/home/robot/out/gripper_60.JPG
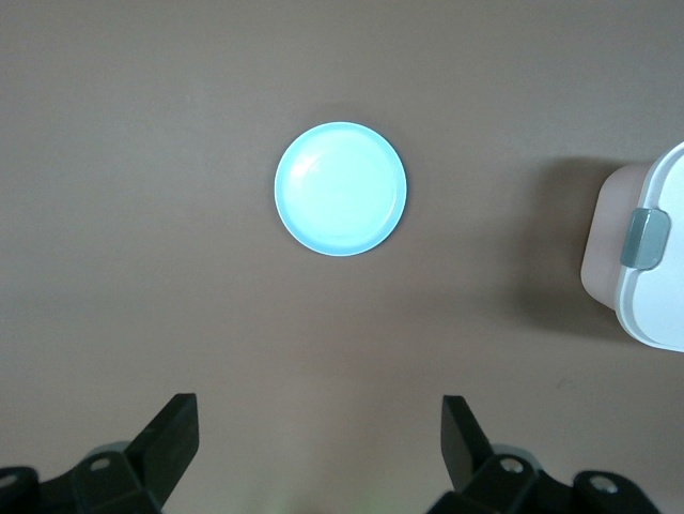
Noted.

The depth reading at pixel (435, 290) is 61.9 centimetres.
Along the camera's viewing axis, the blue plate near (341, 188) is 59.3 centimetres out.
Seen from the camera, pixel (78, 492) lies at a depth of 9.5 centimetres.
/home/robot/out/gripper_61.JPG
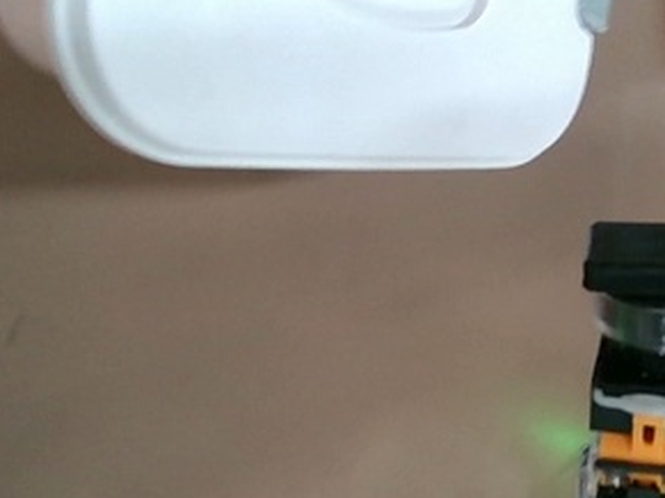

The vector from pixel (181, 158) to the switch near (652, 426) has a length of 24.8 centimetres.
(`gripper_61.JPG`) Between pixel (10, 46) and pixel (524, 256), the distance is 46.3 centimetres.
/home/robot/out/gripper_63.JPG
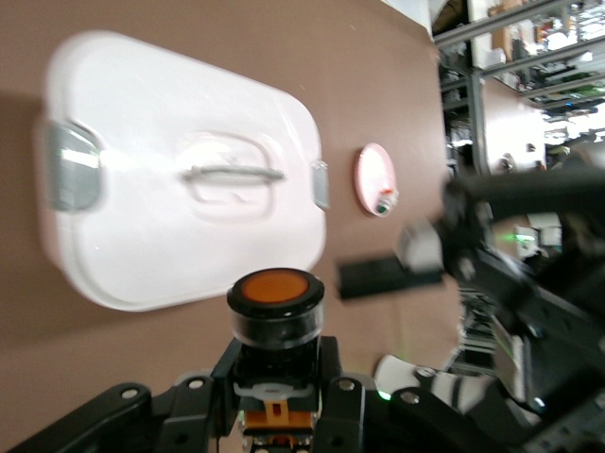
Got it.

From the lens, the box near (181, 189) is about 34.3 centimetres away.
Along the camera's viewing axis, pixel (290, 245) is 45.5 centimetres out.
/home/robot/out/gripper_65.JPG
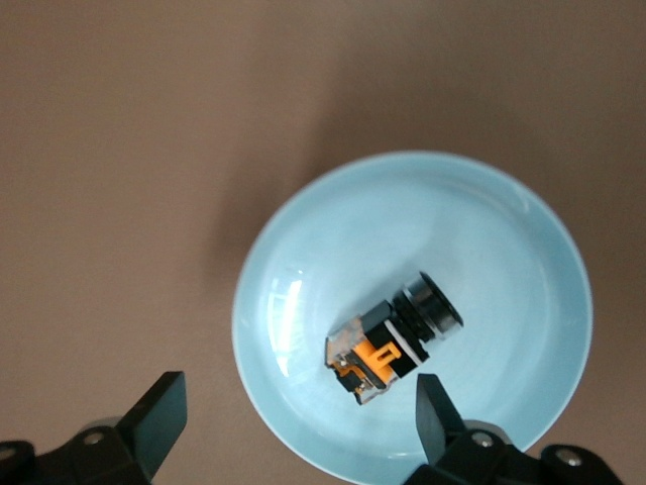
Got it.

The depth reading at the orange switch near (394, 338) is 18.9 centimetres.
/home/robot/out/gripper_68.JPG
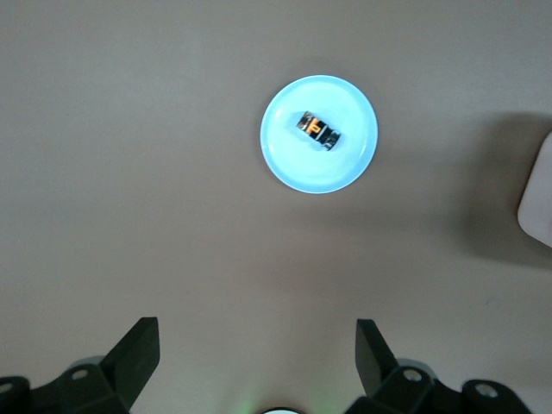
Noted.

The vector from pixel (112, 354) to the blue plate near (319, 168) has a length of 47.7 centimetres.
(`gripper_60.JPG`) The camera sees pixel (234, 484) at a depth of 68.5 centimetres.
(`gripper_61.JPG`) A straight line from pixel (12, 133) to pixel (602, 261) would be 38.8 centimetres long.
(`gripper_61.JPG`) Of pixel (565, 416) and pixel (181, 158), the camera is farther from pixel (565, 416).
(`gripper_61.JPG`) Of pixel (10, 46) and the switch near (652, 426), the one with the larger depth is pixel (10, 46).
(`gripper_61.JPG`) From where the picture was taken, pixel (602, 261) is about 18.4 centimetres away.
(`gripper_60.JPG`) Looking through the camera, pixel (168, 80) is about 58.3 centimetres away.
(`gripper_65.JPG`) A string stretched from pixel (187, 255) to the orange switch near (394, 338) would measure 12.5 centimetres.
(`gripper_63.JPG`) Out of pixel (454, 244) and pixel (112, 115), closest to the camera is pixel (454, 244).
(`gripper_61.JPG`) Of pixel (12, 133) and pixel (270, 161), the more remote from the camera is pixel (12, 133).
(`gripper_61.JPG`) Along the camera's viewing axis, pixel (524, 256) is 78.7 centimetres out.
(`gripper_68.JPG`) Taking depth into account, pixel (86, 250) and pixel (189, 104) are 33.2 centimetres apart.
